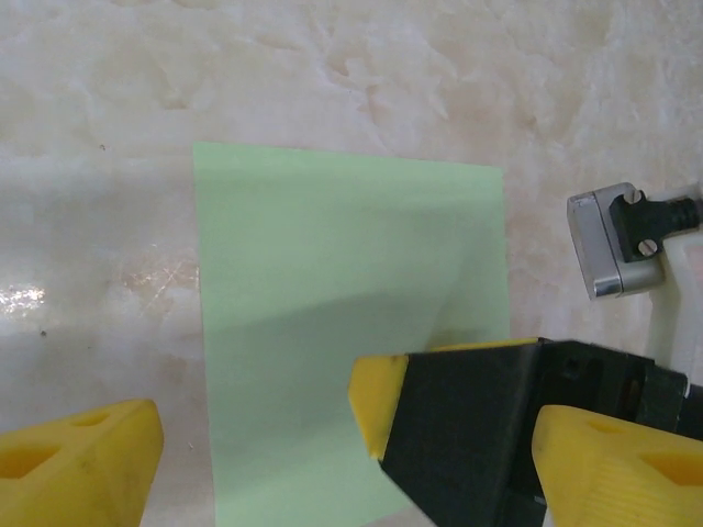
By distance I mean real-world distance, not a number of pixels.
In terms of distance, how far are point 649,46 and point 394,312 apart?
0.363 metres

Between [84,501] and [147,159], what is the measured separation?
140 mm

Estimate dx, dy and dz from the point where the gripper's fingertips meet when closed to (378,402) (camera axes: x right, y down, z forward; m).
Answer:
(0.010, 0.008, 0.042)

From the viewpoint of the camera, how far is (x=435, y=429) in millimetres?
123

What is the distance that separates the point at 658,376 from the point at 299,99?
0.181m

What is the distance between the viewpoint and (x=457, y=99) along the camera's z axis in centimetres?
26.3

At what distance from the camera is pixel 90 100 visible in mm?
165

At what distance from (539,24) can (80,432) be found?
35.7 cm

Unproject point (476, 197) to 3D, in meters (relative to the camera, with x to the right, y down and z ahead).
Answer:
(0.083, -0.044, 0.272)

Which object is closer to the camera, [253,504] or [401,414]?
[401,414]

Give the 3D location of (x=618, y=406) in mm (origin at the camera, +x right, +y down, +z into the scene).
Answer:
(71, 36, 110)

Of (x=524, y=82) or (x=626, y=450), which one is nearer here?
(x=626, y=450)

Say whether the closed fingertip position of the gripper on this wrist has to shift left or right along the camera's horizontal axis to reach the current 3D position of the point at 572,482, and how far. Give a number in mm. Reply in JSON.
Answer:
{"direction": "right", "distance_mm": 42}

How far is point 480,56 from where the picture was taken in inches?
10.77

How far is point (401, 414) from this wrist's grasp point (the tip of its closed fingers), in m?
0.040

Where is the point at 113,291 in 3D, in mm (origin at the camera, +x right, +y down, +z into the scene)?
(-91, 10, 169)

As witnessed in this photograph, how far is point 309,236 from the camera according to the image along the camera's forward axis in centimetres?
21.2

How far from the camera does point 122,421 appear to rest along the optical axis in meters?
0.080

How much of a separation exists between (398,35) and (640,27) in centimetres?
28.0

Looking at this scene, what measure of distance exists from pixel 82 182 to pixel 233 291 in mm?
73

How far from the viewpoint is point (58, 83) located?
0.523 ft

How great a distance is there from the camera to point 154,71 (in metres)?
0.176

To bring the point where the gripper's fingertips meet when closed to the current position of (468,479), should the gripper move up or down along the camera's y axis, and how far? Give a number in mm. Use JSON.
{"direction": "down", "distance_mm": 23}

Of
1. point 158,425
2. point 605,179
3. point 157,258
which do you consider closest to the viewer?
point 158,425

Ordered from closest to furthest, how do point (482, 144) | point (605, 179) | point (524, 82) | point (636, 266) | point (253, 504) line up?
point (636, 266) < point (253, 504) < point (482, 144) < point (524, 82) < point (605, 179)

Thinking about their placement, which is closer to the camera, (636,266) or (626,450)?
(626,450)

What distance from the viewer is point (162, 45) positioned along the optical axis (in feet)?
0.583
